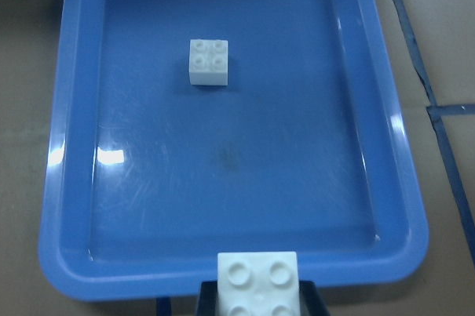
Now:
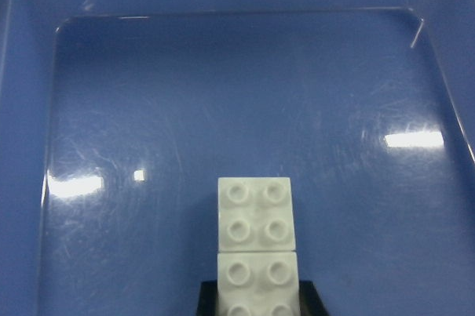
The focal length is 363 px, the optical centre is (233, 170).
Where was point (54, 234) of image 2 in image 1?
[106, 69]
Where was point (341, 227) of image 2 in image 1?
[257, 71]
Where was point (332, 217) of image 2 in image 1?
[253, 67]
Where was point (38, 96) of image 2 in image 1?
[97, 3]
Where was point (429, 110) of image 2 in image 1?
[319, 15]
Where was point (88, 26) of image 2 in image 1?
out of view
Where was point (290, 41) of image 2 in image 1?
out of view
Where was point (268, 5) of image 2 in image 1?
out of view
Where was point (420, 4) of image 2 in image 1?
out of view
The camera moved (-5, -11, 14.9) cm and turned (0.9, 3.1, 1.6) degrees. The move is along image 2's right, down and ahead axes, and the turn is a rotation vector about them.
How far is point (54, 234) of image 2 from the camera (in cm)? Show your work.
Match in image 1: (106, 69)
Lens distortion: small
Without the rotation = (106, 69) rotated by (-0.9, -3.1, -1.6) degrees = (81, 77)
Disparity in y = 77 - 234 = -157 px
Pixels from centre = 77 - 170 = -93 px
Depth = (focal length * move down - pixels from centre * move ahead) / disparity = (363 * (-11) - (-93) * 14.9) / (-157) = (-3993 - (-1385.7)) / (-157) = -2607.3 / (-157) = 16.6 cm
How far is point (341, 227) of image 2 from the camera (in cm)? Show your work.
Match in image 1: (257, 71)
Lens distortion: small
Without the rotation = (257, 71) rotated by (-0.9, -3.1, -1.6) degrees = (235, 77)
Disparity in y = 77 - 227 = -150 px
Pixels from centre = 77 - 170 = -93 px
Depth = (focal length * move down - pixels from centre * move ahead) / disparity = (363 * (-11) - (-93) * 14.9) / (-150) = (-3993 - (-1385.7)) / (-150) = -2607.3 / (-150) = 17.4 cm
